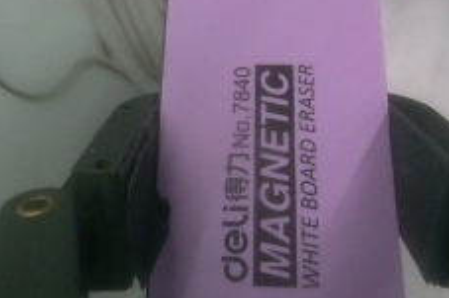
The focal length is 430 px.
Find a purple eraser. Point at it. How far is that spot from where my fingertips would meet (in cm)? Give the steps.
Where the fingertips would meet: at (264, 127), depth ≈ 11.4 cm
Purple eraser: at (277, 265), depth ≈ 7.6 cm
Forward = object depth - fingertip depth = 7.6 - 11.4 = -3.8 cm
Right of the fingertips ≈ -0.1 cm
Down from the fingertips ≈ 2.2 cm
Straight-line distance = sqrt(forward^2 + right^2 + down^2) = sqrt((-3.8)^2 + (-0.1)^2 + 2.2^2) = 4.4 cm
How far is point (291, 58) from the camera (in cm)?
8.6
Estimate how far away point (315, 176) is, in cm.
8.0
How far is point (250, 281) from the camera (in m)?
0.075
